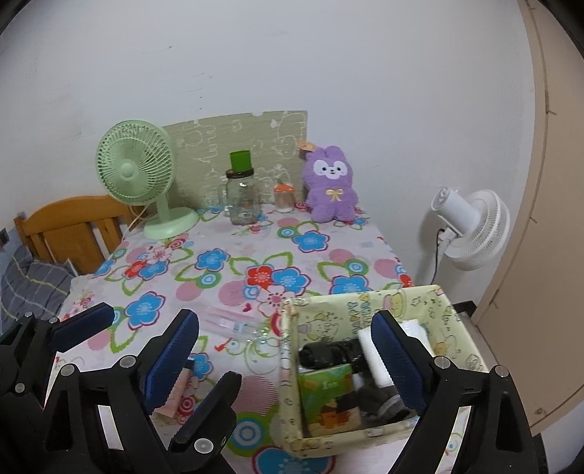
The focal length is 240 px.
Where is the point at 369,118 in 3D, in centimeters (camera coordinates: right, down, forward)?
(23.2, -35.4, 61.6)

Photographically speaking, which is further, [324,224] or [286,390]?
[324,224]

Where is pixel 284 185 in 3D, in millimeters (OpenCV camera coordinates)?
(-20, -139, 628)

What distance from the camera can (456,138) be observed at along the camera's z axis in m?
0.64

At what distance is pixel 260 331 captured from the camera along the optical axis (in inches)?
12.66

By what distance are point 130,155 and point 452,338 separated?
63.5 cm

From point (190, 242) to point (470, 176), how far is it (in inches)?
39.03

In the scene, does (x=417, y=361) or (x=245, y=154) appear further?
(x=245, y=154)

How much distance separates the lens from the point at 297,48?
50.4cm

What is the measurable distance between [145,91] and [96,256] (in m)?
0.69

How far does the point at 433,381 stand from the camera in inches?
2.37

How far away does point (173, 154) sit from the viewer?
18.16 inches

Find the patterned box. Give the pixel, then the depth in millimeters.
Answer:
(367, 312), 254 millimeters

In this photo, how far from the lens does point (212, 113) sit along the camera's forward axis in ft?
1.92

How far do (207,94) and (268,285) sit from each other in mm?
550

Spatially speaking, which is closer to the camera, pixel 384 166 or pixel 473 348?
pixel 473 348

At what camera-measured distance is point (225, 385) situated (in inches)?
3.34

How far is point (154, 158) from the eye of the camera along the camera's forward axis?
1.419 feet
